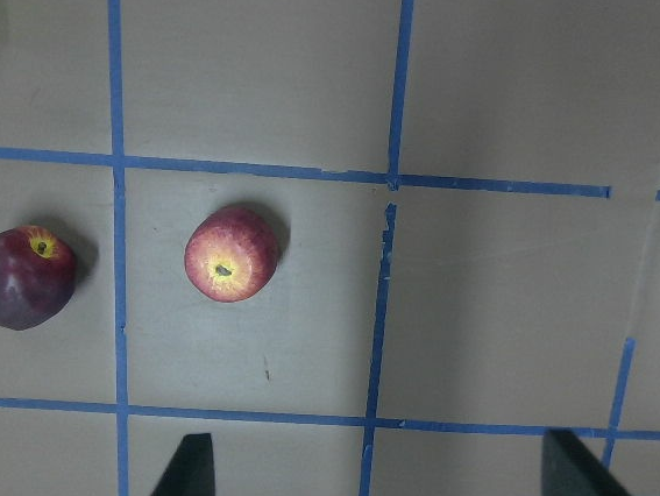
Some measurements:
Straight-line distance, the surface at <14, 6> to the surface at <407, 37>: 32.2 centimetres.
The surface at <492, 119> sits 46.2 centimetres from the camera.
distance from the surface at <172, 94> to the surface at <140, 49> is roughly 4.4 centimetres
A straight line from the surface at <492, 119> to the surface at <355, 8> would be 14.8 centimetres long.
